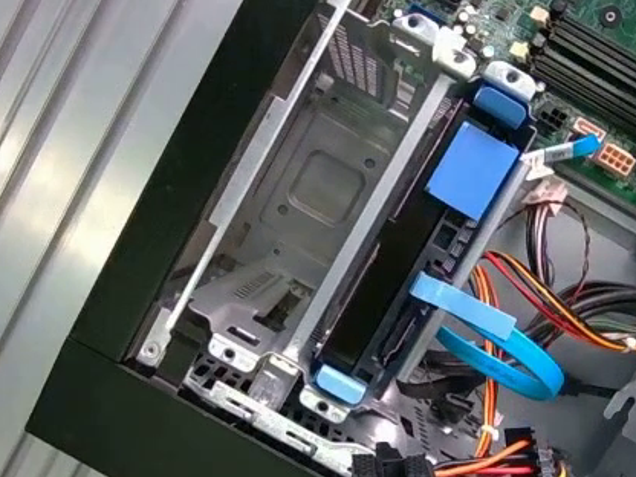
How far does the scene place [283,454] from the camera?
190mm

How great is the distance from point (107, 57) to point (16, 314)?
0.166 m

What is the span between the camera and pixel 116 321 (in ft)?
0.626

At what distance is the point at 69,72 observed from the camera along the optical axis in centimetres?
36.8

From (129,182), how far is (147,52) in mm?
77

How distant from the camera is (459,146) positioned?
0.631ft

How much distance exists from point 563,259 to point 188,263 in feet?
0.762

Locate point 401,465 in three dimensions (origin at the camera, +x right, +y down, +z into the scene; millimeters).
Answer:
(20, 55, 144)

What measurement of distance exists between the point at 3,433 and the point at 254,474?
0.271 metres

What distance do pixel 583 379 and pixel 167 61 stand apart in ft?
1.009

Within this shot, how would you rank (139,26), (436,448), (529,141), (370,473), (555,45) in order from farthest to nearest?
(139,26) > (555,45) > (436,448) > (529,141) > (370,473)

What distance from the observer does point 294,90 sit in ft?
0.612

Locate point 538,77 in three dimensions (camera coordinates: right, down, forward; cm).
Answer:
(11.9, -8.7, 31.8)

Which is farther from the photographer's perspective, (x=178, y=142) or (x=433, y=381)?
(x=433, y=381)

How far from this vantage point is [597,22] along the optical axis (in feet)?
1.044

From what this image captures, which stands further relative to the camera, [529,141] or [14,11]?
[14,11]

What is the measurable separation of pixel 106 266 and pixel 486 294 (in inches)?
6.90

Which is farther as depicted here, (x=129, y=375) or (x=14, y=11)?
(x=14, y=11)

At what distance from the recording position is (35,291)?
0.380 meters

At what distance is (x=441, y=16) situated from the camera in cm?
32.4

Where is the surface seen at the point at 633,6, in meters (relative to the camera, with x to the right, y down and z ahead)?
(0.171, -0.125, 0.316)

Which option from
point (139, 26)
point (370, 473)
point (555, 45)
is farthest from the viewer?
point (139, 26)

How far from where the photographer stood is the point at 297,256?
0.355 m
